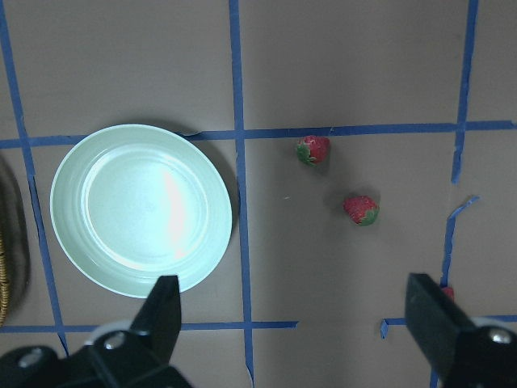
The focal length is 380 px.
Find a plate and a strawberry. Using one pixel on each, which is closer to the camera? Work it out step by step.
Plate: at (140, 209), depth: about 42.7 cm
Strawberry: at (313, 147), depth: about 37.9 cm
Compare the depths: 37.9 < 42.7
Answer: strawberry
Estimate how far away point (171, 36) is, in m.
0.383
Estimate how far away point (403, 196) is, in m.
0.422
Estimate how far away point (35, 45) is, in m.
0.388
